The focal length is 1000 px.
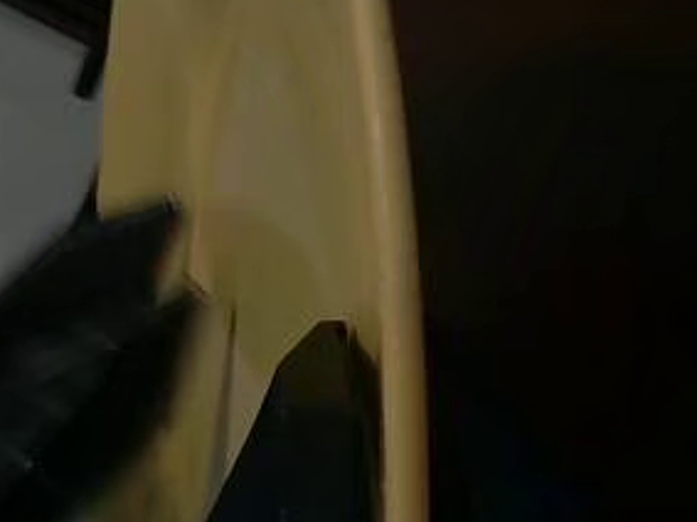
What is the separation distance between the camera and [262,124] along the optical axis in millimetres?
169

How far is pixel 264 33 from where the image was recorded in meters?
0.16

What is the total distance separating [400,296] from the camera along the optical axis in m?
0.07

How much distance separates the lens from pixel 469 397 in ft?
0.29

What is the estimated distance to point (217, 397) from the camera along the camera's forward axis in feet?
0.61

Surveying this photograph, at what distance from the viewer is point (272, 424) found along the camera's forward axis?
84 millimetres

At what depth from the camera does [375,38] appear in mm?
77

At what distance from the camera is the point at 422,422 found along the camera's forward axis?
70mm

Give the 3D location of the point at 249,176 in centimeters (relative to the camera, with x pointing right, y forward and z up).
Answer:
(-1.8, 17.7, 1.5)

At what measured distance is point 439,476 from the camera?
0.08m

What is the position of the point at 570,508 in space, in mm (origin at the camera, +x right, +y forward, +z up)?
(17, 79, -19)
